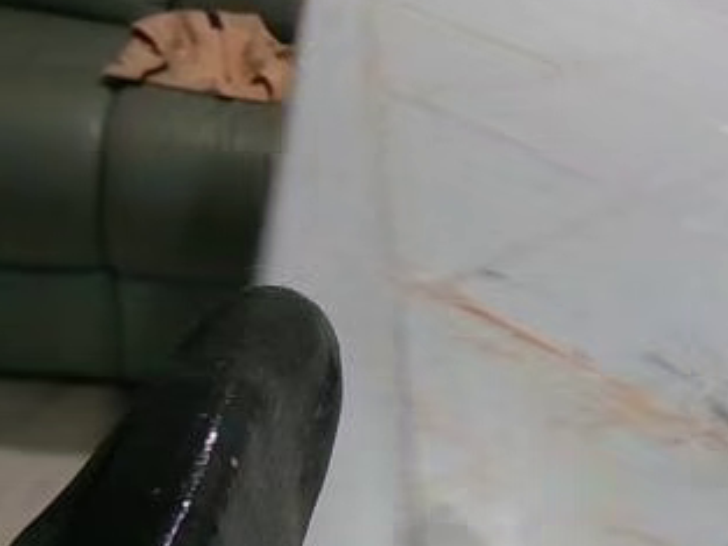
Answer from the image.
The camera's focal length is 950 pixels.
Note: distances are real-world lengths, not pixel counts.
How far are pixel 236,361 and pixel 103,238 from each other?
I'd say 0.95m.
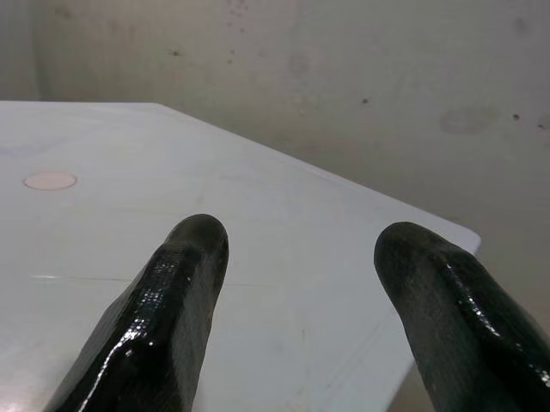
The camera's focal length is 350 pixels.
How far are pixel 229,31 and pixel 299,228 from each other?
I'd say 0.63m.
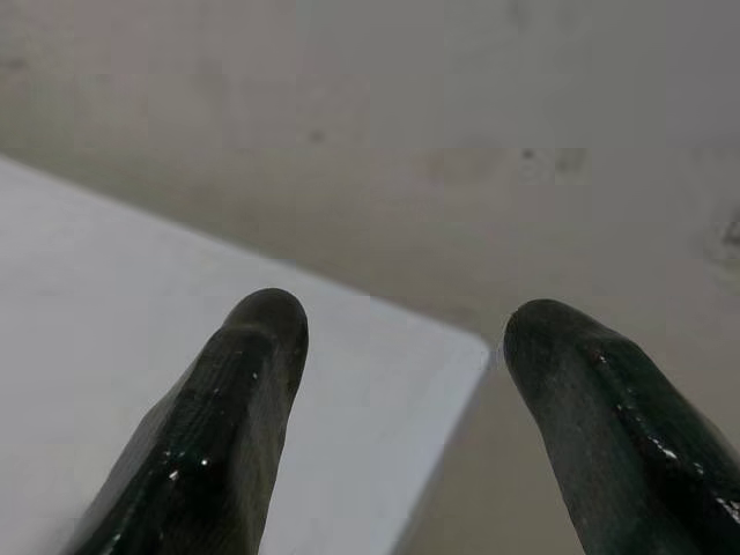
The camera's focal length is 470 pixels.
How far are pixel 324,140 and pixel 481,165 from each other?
I'd say 0.19m.
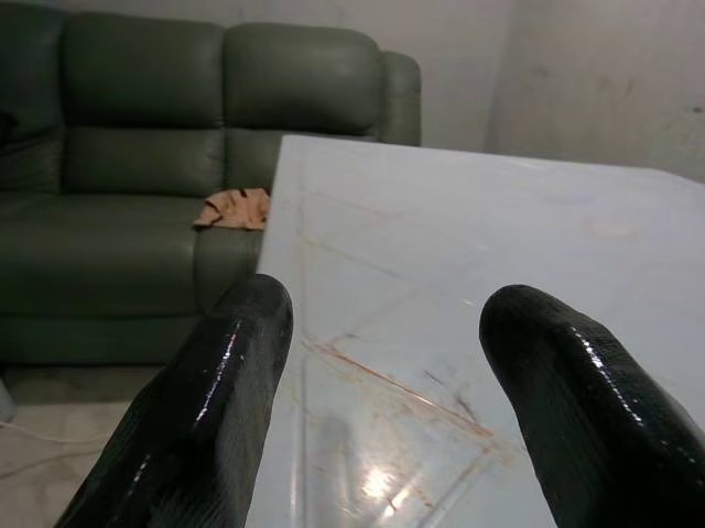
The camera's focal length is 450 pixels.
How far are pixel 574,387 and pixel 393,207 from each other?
I'd say 0.44m.
